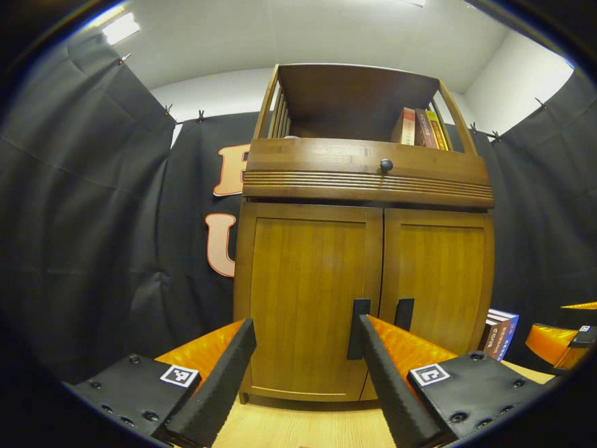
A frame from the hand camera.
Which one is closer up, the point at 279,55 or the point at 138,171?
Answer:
Out of the point at 279,55 and the point at 138,171, closest to the camera is the point at 138,171.
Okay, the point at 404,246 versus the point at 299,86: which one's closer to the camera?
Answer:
Comparing the point at 404,246 with the point at 299,86, the nearer to the camera is the point at 404,246.
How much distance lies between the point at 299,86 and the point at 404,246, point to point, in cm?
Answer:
Straight-line distance, the point at 299,86 to the point at 404,246: 74.3 centimeters.
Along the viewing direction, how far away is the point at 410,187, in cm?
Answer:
The point at 410,187 is at a depth of 38.9 centimeters.
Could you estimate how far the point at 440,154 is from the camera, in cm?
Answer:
By my estimate, the point at 440,154 is 39.6 centimeters from the camera.
